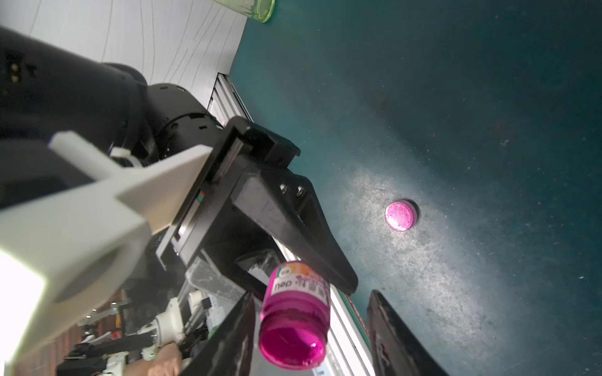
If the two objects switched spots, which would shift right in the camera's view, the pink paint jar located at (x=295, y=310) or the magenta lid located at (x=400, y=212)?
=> the pink paint jar
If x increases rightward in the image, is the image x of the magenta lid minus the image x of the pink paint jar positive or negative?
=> positive
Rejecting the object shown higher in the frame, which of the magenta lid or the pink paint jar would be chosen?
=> the pink paint jar
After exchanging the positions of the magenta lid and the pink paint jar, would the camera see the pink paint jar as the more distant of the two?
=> yes
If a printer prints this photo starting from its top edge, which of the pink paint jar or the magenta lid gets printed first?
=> the magenta lid
